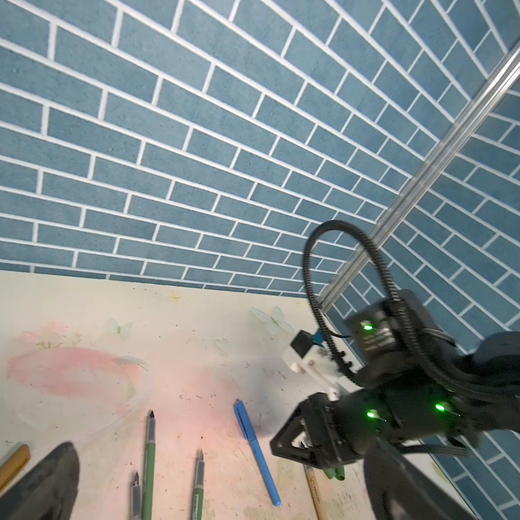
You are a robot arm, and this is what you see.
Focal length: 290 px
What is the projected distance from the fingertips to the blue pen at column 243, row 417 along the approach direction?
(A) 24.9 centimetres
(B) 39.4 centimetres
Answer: (A)
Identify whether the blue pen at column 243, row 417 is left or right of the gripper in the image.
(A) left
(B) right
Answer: (B)
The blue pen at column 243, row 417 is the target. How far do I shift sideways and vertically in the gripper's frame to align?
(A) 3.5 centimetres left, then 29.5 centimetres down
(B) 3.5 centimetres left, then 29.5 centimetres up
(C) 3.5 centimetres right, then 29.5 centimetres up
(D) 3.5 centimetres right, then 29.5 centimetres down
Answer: (D)
